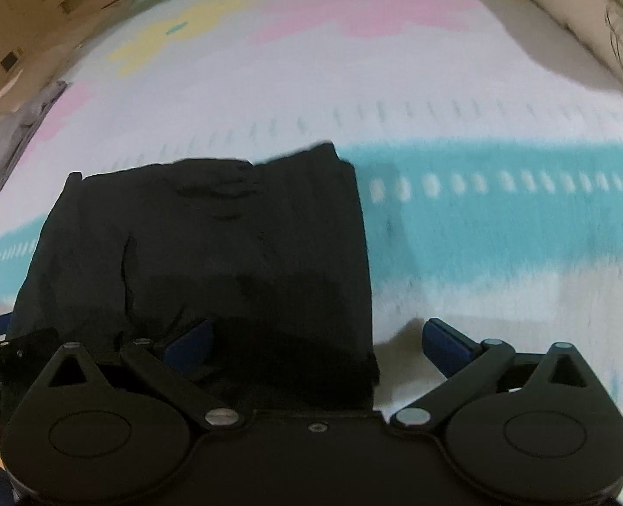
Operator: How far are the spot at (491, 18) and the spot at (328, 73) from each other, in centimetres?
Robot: 27.3 cm
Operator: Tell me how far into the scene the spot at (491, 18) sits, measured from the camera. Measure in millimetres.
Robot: 313 mm
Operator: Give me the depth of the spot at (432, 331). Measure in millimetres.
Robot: 119 mm
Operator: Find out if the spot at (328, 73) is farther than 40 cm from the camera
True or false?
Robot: False
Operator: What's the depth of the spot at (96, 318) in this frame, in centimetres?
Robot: 19.4 cm
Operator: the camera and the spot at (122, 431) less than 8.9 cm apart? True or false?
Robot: True
